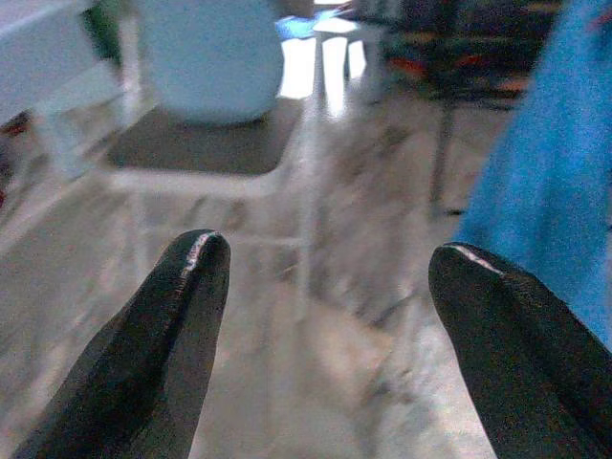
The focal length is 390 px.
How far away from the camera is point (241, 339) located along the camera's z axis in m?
0.89

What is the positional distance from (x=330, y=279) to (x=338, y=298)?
61 mm

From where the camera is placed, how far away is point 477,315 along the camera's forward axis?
8.2cm

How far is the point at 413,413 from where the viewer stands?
775 mm

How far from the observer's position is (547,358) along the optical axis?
0.06 m

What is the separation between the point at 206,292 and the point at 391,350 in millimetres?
850

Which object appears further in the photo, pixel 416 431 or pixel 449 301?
pixel 416 431

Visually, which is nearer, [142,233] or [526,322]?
[526,322]

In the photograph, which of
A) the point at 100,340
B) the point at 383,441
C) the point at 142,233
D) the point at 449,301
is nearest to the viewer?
the point at 100,340

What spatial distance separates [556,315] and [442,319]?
0.112 feet

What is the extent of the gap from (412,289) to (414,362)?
19.4 centimetres

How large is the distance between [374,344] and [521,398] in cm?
85.0

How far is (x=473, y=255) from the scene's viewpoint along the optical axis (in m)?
0.09

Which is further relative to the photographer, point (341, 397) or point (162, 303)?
point (341, 397)

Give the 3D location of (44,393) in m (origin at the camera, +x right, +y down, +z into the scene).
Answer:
(-0.558, 0.347, 0.815)

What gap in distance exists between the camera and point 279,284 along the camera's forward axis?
39.29 inches

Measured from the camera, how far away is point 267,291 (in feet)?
3.23

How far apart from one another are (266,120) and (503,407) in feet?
2.63

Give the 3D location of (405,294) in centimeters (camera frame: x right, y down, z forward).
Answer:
(23.6, 16.3, 96.8)

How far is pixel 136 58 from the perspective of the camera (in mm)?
824

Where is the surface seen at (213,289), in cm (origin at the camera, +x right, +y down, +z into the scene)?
(-2.2, 1.4, 8.7)

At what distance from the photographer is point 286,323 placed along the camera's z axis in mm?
919

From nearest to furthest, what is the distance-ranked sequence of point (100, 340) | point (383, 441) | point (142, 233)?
point (100, 340) → point (383, 441) → point (142, 233)
